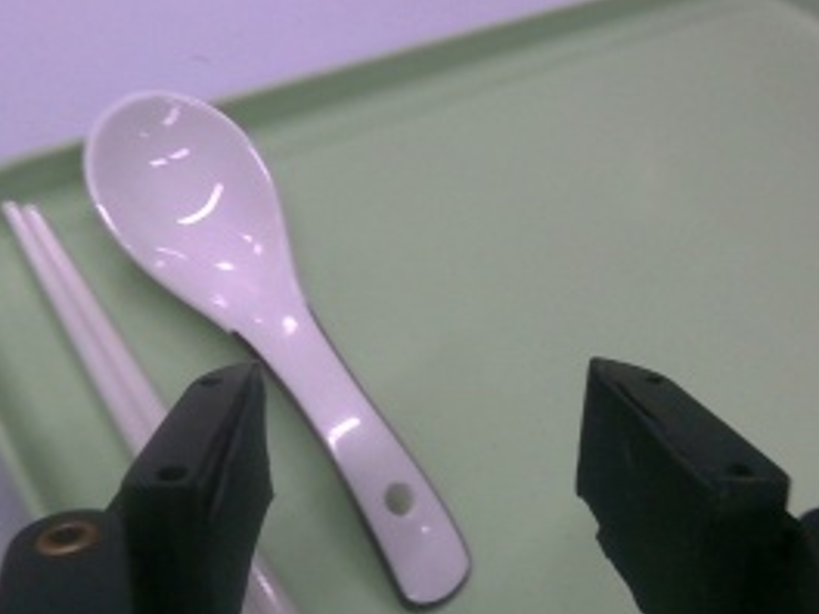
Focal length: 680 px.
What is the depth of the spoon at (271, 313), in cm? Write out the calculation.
Actual span: about 13.4 cm
Endpoints: (122, 104), (463, 581)
Span in the image = sqrt((463 - 122)^2 + (581 - 104)^2) = 586 px
Distance from the camera = focal length * actual span / span in the image = 680 * 13.4 / 586 = 15.5 cm
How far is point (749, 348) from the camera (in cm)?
18.5
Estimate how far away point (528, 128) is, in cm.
22.1
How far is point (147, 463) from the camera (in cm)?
7.5
